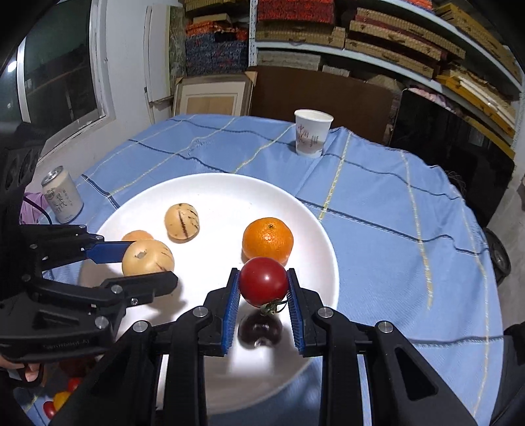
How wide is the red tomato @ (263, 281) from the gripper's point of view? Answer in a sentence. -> A gripper closing on the red tomato @ (263, 281) needs an opening of about 2.9 cm.
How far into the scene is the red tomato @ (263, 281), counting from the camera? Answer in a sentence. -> In camera coordinates, the red tomato @ (263, 281) has a depth of 10.4 cm.
